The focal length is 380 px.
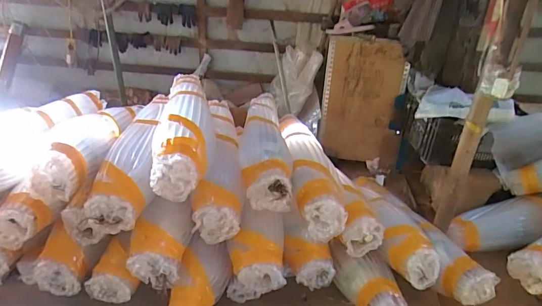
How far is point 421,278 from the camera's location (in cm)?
115.8

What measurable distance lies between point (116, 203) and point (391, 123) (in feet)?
4.496

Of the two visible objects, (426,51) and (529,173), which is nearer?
(529,173)

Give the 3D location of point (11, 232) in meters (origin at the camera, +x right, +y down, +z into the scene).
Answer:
(-0.731, 0.225, 1.079)

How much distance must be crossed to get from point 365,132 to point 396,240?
86.1 centimetres

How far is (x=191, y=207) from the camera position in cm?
119.6

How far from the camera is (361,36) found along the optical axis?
1737 millimetres

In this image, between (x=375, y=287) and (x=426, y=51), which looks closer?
(x=375, y=287)

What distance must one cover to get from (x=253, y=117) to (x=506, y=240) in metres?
1.035

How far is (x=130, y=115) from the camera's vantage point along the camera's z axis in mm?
1453

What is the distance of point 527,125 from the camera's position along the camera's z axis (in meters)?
1.437

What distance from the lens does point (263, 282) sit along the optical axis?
1.171m

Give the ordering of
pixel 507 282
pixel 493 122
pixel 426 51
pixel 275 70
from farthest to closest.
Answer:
1. pixel 275 70
2. pixel 426 51
3. pixel 493 122
4. pixel 507 282

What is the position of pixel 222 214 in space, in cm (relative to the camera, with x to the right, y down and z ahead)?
(-14.5, 18.1, 113.7)

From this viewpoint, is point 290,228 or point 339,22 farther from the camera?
point 339,22

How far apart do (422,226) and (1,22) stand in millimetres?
2220

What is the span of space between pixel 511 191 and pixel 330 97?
36.02 inches

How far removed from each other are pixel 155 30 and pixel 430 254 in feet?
5.605

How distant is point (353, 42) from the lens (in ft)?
5.770

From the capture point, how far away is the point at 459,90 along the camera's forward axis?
5.580 feet

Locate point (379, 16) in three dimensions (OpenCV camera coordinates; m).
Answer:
(0.535, -0.672, 1.886)

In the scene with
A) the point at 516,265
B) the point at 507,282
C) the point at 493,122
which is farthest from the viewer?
the point at 493,122

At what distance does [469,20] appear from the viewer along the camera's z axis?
155.0 centimetres
